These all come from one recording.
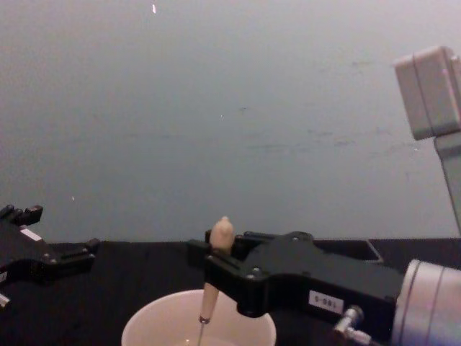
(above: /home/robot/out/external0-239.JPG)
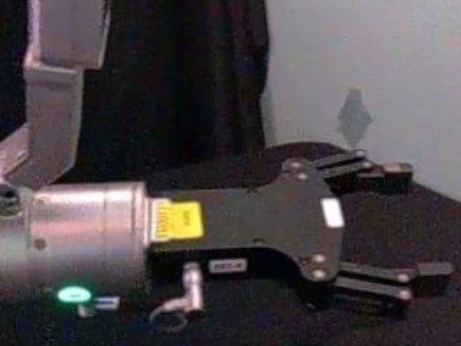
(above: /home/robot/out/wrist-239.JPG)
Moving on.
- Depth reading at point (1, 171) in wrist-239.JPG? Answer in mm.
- approximately 315 mm
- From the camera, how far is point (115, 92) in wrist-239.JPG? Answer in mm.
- approximately 983 mm
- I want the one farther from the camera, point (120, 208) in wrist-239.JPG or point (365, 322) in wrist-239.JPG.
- point (365, 322) in wrist-239.JPG
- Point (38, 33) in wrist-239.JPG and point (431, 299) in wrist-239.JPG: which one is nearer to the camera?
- point (38, 33) in wrist-239.JPG
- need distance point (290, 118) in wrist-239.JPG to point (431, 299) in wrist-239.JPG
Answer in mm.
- approximately 492 mm
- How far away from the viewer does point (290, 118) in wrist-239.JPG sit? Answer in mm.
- approximately 966 mm
